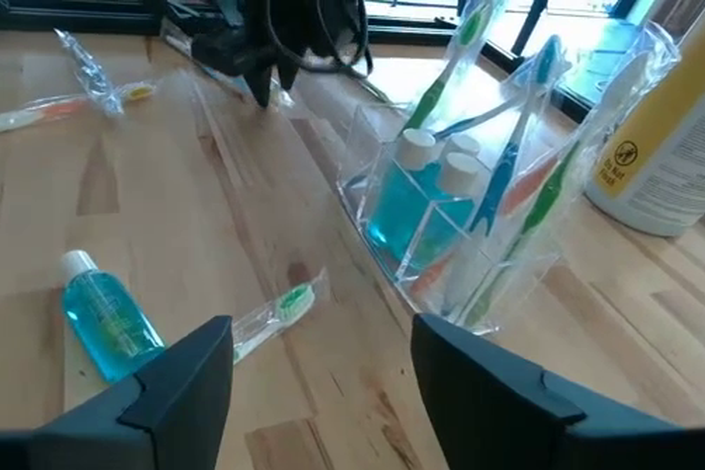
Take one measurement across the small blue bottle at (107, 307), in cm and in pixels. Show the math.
Actual size ≈ 3.4 cm
Edge pixels: (74, 329), (128, 294)
Size in the image = √((128 - 74)² + (329 - 294)²) = 64 px
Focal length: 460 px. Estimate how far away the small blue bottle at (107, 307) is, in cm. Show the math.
Distance from the camera = focal length × actual size / size in the image = 460 × 3.4 / 64 = 24.4 cm
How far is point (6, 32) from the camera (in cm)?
51.3
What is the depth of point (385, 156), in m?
0.320
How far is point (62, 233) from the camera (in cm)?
31.4
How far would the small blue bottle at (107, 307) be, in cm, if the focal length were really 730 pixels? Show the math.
Distance from the camera = focal length × actual size / size in the image = 730 × 3.4 / 64 = 38.8 cm
